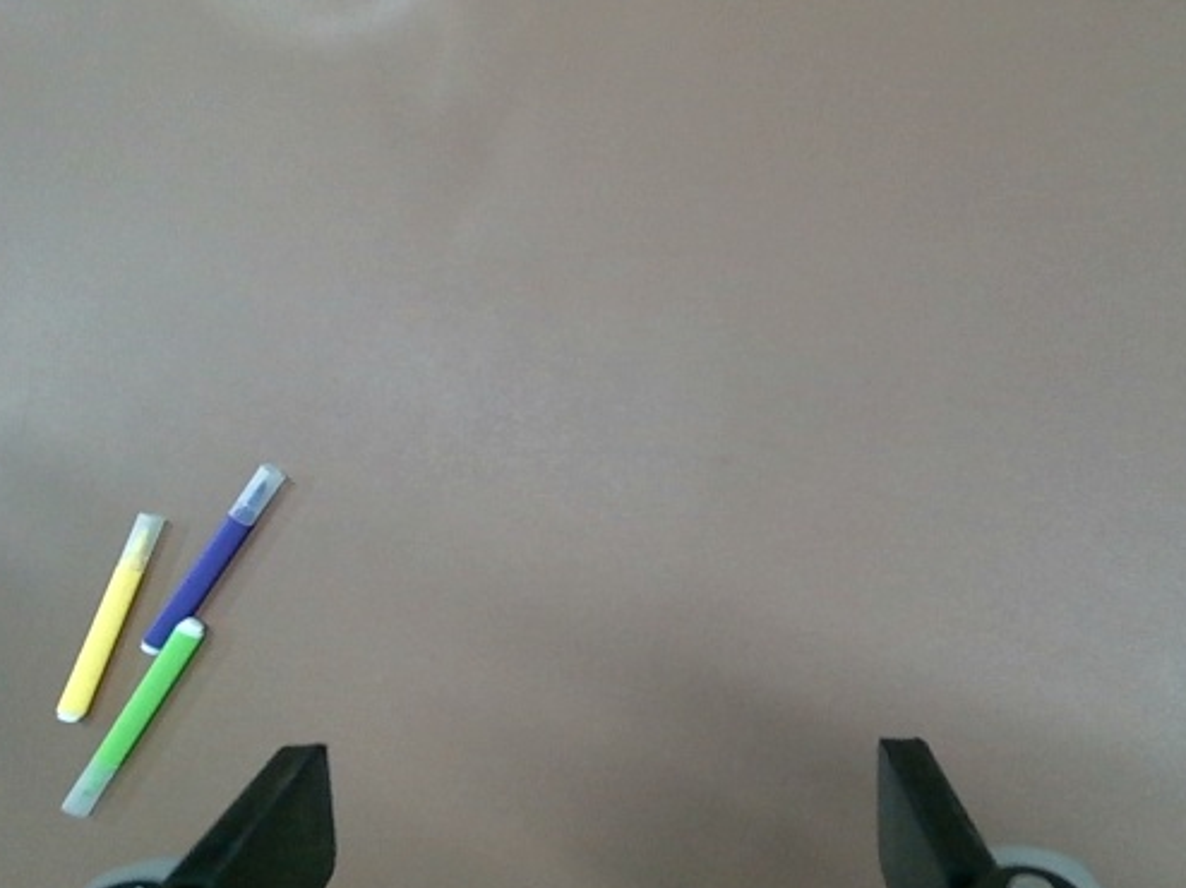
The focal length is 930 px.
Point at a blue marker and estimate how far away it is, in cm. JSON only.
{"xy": [253, 500], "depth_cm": 54.1}
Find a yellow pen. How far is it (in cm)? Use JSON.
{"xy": [118, 596], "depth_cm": 56.5}
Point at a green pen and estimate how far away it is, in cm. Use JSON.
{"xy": [162, 678], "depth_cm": 53.1}
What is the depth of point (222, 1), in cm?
71.3
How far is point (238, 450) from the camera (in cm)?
57.0
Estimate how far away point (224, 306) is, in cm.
61.3
